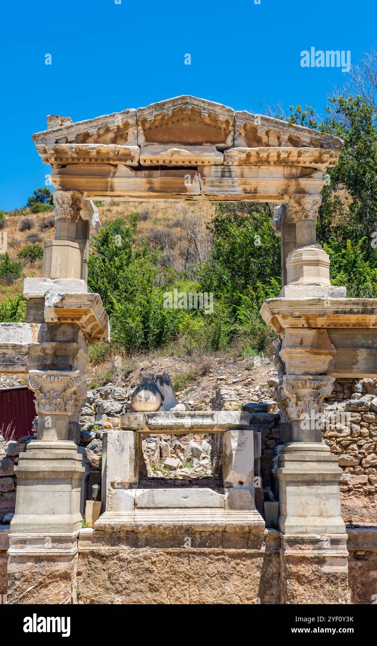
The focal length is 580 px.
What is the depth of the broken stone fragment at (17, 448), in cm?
844.5
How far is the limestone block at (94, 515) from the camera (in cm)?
759.8
